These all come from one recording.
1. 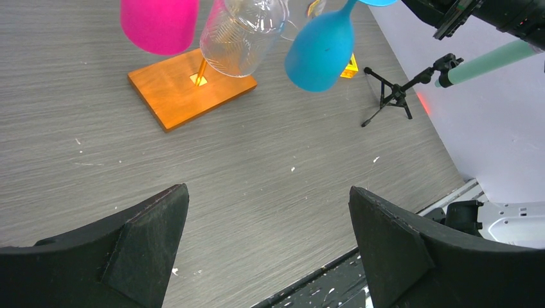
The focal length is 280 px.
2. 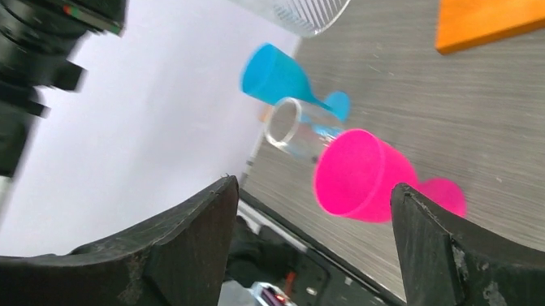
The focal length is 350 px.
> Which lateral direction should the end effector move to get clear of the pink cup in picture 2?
left
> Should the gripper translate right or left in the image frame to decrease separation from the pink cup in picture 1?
left
